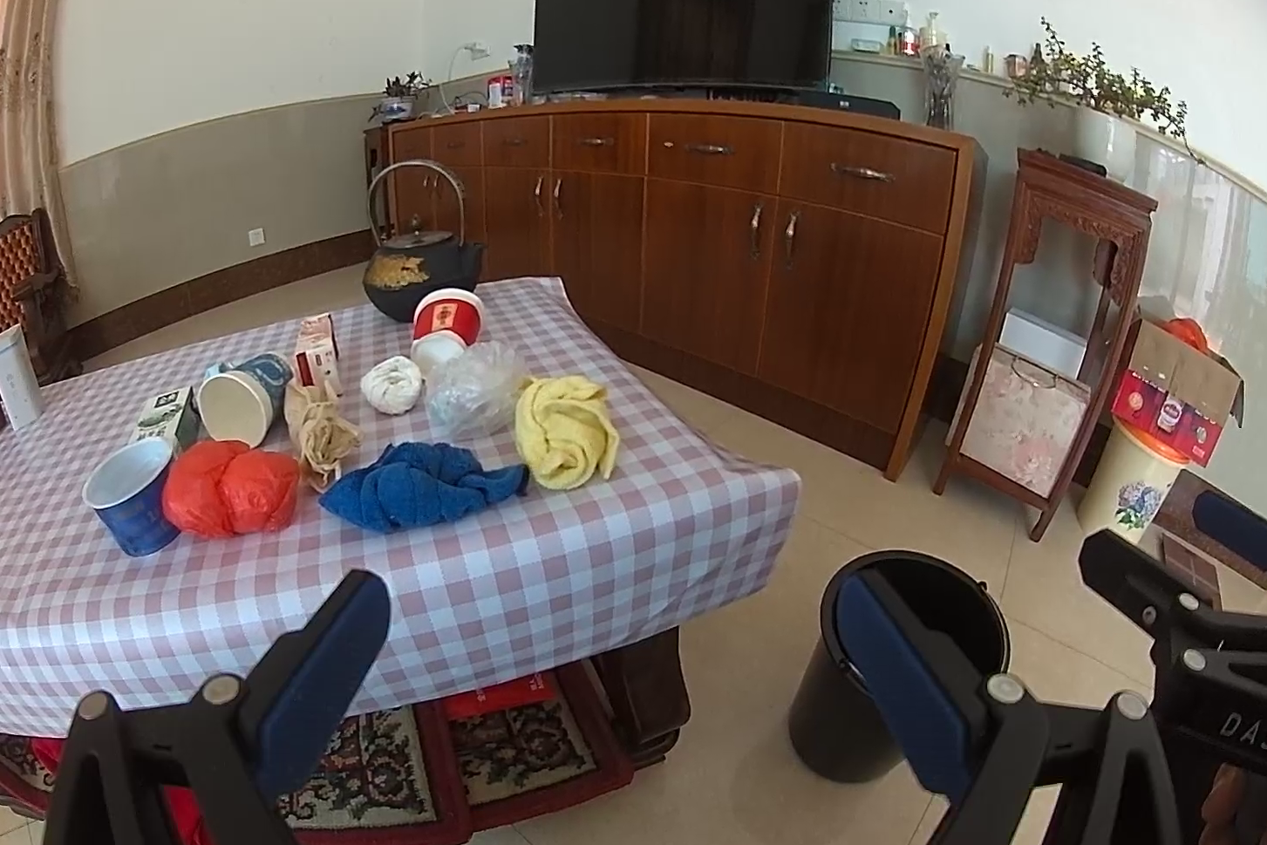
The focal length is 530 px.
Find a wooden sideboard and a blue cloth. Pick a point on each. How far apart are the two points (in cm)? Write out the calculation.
Wooden sideboard: at (712, 247), depth ≈ 122.8 cm
Blue cloth: at (425, 495), depth ≈ 28.6 cm
Offset across the image ≈ 58.5 cm
Depth offset = 122.8 - 28.6 = 94.2 cm
Distance = √(offset across the image² + depth offset²) = √(58.5² + 94.2²) = 110.9 cm
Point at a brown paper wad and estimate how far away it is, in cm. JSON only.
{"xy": [320, 430], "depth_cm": 32.0}
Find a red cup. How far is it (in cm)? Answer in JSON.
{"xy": [448, 321], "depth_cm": 46.1}
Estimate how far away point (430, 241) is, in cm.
58.0
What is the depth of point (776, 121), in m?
0.985
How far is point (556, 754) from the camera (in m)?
0.500
